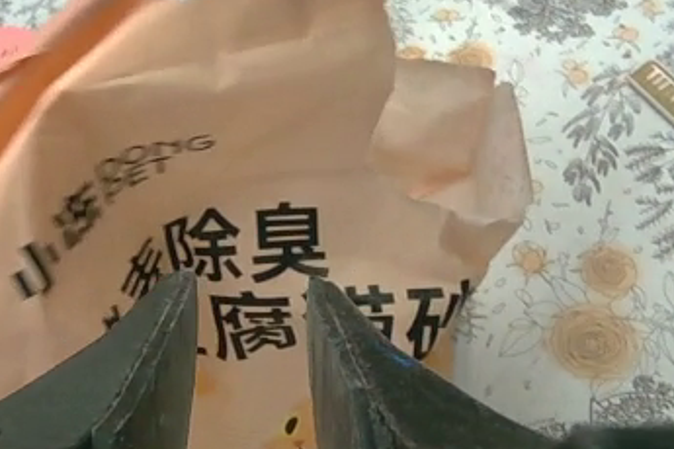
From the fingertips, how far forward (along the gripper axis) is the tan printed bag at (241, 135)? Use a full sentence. Projected onto the approach axis, the distance from the fingertips to the tan printed bag comes to 62mm.
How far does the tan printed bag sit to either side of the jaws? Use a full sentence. To be in line with the tan printed bag, the fingertips should slide 4mm left.
